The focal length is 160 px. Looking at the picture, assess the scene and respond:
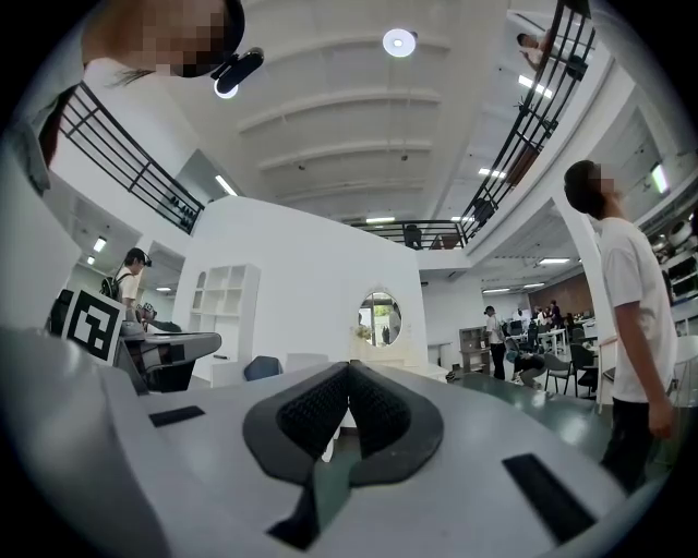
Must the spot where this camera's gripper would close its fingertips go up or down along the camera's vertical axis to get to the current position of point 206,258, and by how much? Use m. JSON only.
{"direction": "up", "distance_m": 0.411}

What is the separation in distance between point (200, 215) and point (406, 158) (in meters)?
5.377

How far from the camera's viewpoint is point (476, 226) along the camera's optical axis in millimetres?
3161

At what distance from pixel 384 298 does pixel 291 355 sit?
1.172 meters

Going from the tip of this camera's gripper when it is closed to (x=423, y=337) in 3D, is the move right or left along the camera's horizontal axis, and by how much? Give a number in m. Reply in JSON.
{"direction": "right", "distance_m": 0.774}

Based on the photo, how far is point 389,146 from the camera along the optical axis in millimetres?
3871

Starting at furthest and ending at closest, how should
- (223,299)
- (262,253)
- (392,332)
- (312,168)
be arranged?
(312,168) > (262,253) > (223,299) > (392,332)

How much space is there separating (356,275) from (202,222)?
3.348m

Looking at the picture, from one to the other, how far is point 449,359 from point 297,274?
4.219 metres

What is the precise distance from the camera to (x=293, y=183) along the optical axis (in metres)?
5.117

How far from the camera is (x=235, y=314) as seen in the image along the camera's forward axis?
5.352ft

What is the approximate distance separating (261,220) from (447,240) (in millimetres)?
3966

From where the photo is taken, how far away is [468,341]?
367.7 cm

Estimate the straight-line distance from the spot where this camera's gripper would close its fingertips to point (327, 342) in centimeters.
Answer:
166.0

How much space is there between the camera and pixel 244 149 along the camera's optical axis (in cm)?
375.1

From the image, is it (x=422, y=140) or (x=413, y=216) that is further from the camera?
(x=413, y=216)

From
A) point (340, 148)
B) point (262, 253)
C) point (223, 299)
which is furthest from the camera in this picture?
point (340, 148)

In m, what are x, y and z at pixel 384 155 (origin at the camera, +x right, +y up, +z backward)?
(1.099, 3.773, -4.208)

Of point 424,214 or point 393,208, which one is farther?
point 393,208

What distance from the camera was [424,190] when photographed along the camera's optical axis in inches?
199.44

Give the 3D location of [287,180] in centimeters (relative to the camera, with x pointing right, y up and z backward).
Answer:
(-208.5, 344.3, -497.6)

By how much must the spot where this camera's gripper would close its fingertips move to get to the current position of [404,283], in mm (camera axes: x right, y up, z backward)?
(613, 13, -1619)

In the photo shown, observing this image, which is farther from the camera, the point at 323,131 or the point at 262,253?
the point at 323,131

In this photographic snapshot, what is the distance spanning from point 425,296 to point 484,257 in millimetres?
1888

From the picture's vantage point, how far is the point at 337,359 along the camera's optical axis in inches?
62.13

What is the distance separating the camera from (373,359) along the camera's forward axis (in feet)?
4.873

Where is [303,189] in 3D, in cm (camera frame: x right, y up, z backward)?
(-158.9, 328.1, -537.4)
